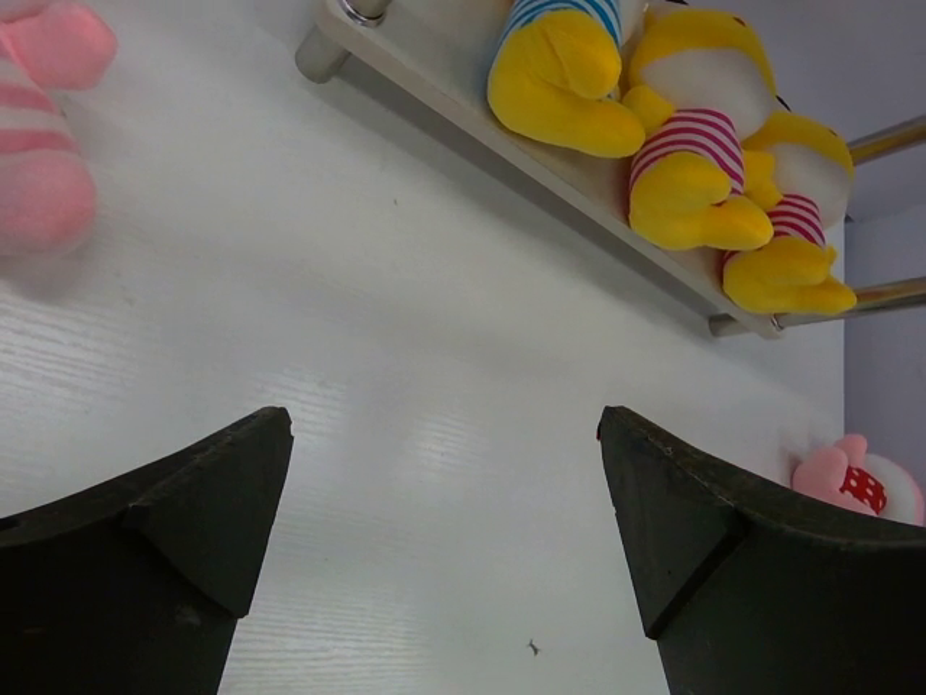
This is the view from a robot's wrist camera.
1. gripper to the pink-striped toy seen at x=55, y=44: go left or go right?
left
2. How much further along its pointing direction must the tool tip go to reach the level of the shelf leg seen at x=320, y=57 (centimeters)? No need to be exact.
26 cm
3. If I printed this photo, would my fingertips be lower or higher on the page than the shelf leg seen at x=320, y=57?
lower
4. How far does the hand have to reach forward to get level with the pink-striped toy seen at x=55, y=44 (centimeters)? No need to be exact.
14 cm
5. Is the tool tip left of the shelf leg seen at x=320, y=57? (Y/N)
N
